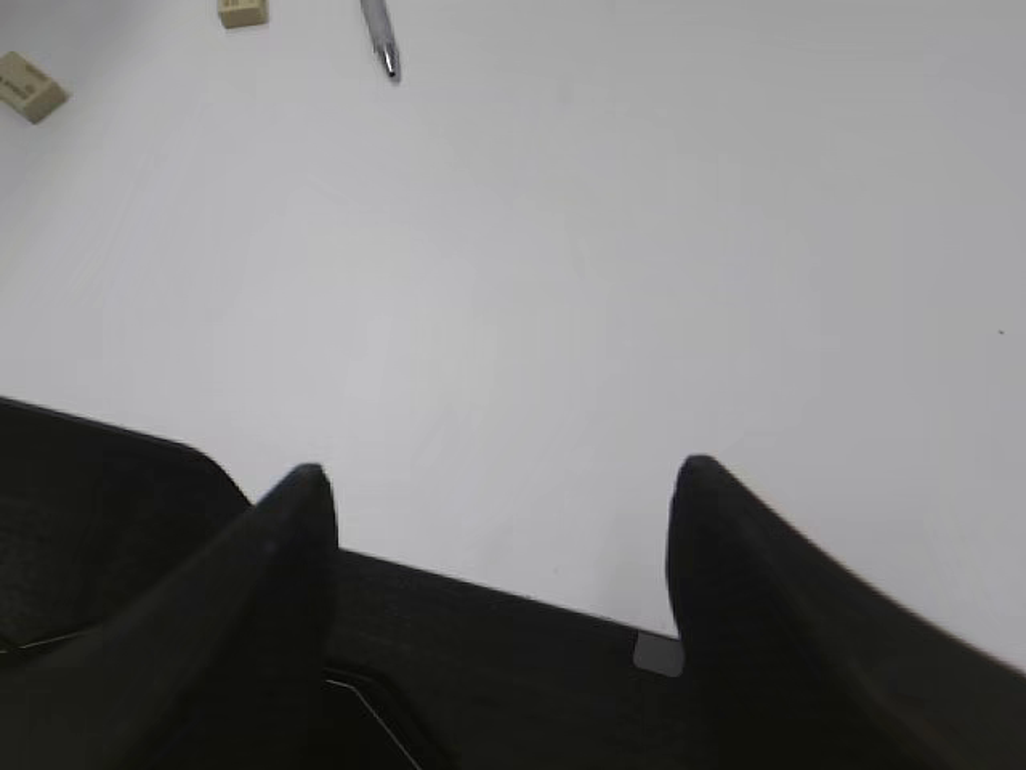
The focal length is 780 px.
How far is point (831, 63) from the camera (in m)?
0.39
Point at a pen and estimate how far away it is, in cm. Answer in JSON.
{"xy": [379, 24], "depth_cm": 39.2}
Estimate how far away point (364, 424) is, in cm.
32.1
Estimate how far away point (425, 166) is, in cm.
36.7
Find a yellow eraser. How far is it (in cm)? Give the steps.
Position in the image: (29, 89)
Edge pixels: (12, 106), (39, 70)
Size in pixels = sqrt((39 - 12)^2 + (106 - 70)^2) = 45 px
Actual size: about 2.1 cm
Depth = focal length * actual size / size in pixels = 780 * 2.1 / 45 = 36.4 cm
